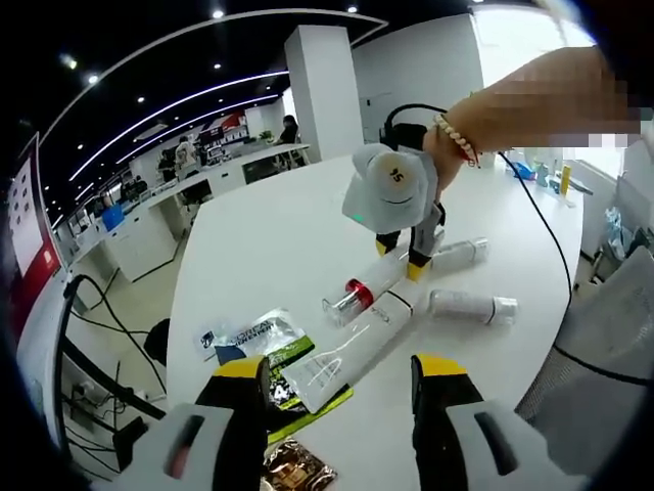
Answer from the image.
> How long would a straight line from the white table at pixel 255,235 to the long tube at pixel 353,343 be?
approx. 14.8 inches
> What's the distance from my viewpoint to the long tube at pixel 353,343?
approx. 8.6 inches
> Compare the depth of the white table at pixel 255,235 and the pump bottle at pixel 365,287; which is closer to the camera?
the pump bottle
